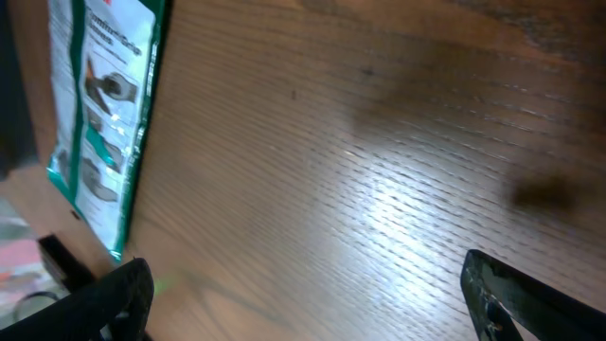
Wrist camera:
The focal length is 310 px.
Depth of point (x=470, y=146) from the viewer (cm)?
10.8 cm

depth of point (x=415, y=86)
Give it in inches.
4.4 in

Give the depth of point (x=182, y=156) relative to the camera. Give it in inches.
8.3 in

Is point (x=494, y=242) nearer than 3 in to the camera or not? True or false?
False

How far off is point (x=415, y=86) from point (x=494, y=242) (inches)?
2.5 in

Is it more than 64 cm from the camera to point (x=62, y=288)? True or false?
False

